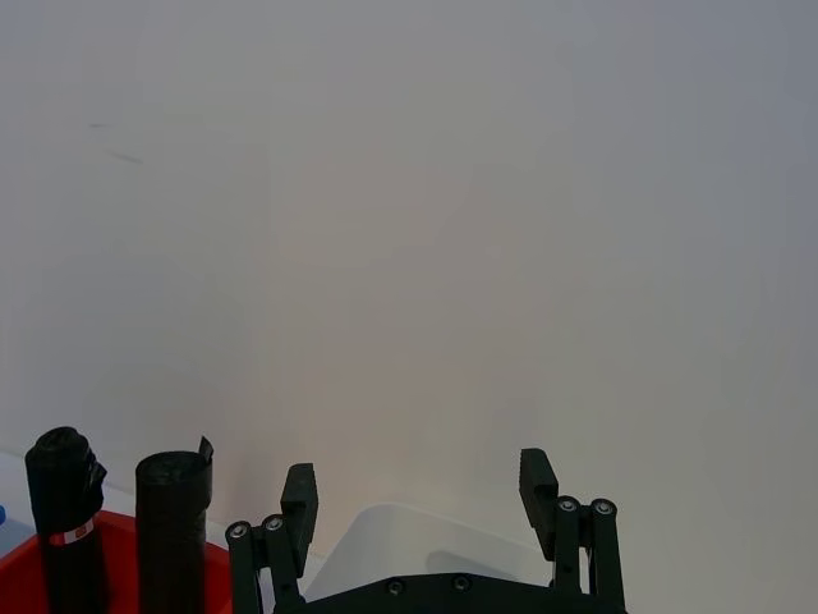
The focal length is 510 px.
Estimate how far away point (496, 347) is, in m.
0.378
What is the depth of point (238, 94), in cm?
38.2
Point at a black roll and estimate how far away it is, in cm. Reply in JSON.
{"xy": [174, 480], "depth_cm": 33.1}
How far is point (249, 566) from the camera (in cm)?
12.2
